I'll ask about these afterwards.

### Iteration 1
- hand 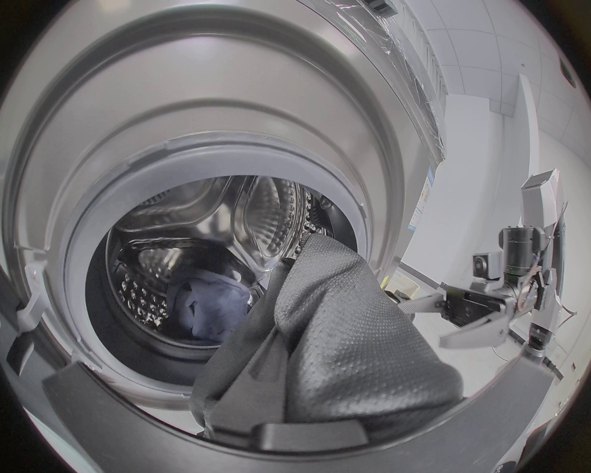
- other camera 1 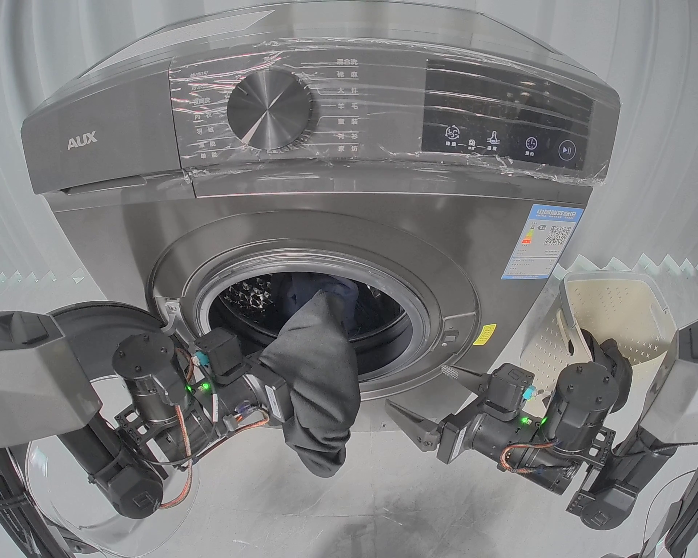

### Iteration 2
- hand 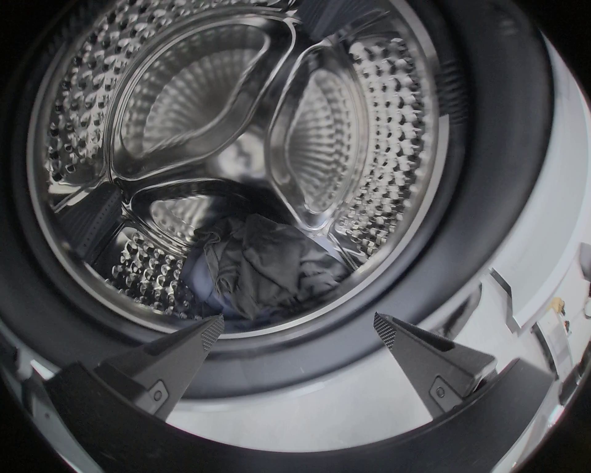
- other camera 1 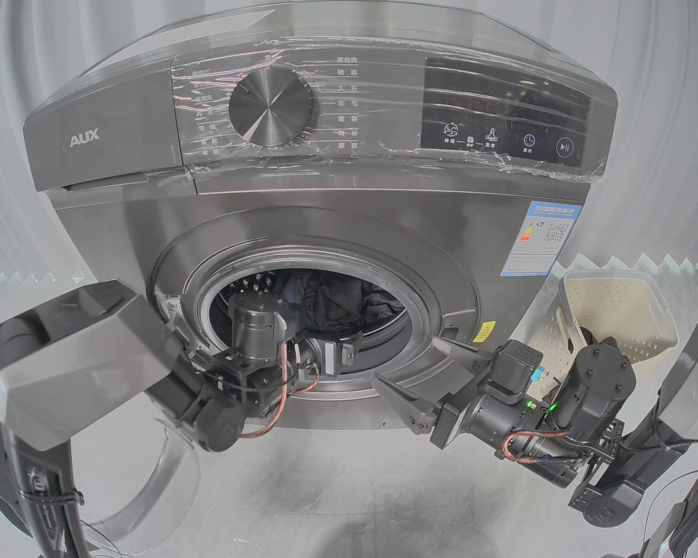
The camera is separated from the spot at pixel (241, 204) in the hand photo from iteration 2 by 29.6 cm.
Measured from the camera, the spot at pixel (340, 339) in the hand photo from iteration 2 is 15.5 cm away.
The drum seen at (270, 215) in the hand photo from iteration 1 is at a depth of 45.8 cm.
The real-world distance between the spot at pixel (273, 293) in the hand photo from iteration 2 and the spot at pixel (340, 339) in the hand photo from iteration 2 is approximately 9.9 cm.
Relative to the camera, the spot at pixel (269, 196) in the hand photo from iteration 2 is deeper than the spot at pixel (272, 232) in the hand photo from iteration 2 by 8.5 cm.
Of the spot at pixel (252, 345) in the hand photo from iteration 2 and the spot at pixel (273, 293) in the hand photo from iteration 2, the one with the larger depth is the spot at pixel (273, 293) in the hand photo from iteration 2.
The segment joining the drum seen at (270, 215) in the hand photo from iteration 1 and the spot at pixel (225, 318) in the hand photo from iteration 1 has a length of 29.7 cm.
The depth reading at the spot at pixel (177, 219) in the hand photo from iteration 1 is 30.3 cm.
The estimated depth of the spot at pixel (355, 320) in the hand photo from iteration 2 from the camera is 16.1 cm.
